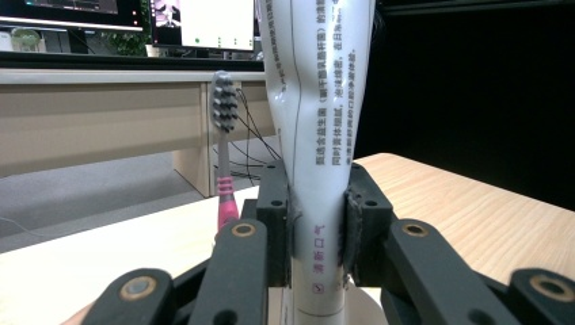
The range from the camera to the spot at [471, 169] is 42 inches.
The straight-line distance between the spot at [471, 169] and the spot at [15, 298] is 48 inches.
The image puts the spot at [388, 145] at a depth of 52 inches.
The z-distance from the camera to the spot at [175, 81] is 55 inches.
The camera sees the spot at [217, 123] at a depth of 6 inches.
